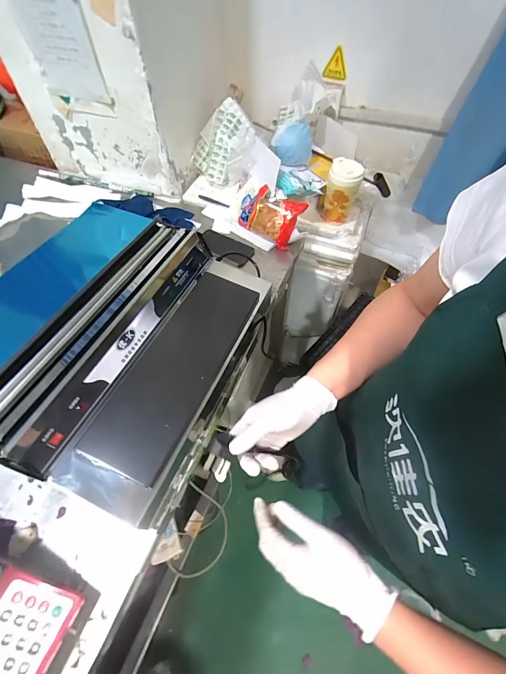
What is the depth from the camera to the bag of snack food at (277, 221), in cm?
82.2
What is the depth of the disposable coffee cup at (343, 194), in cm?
82.2
